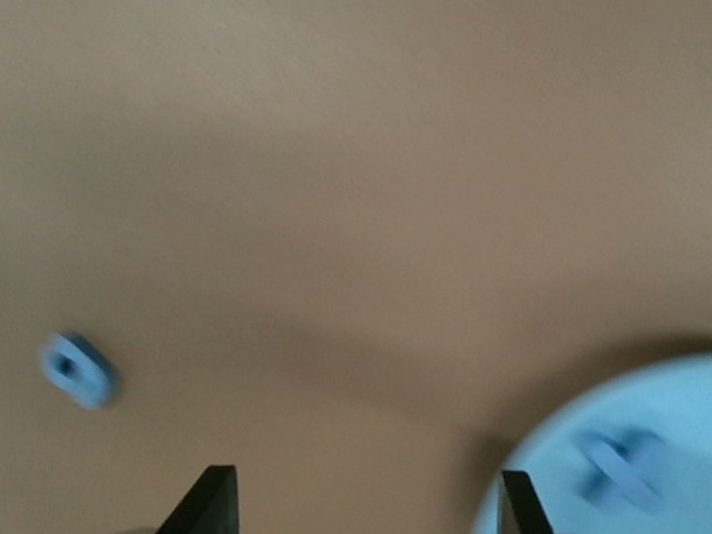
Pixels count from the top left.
lens-to-surface at <11, 68> distance (centimetres): 28
the surface at <241, 94> depth (centimetres): 26
more distant of the surface at <593, 141> / the surface at <105, 448>: surface at <105, 448>
the surface at <564, 178> z-depth (centimetres): 22
straight-line distance the surface at <241, 94> to the surface at <105, 448> (centimetres): 18
the surface at <308, 51> distance to camera (centimetres): 24
the surface at <227, 210> distance to camera (centimetres): 26
